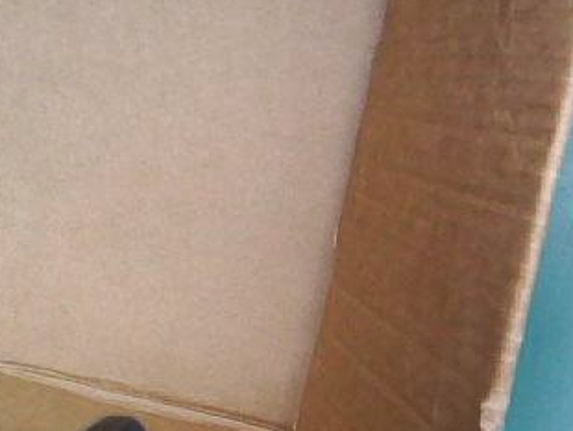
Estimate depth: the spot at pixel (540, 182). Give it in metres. Depth: 0.156 m.
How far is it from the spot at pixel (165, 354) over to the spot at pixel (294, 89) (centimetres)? 8.8 cm
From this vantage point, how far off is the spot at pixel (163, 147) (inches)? 11.0 in, roughly.
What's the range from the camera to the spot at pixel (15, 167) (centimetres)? About 28.9 cm from the camera.
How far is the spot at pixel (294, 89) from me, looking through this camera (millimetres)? 272 mm or so.
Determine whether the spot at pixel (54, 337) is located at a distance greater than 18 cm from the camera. yes
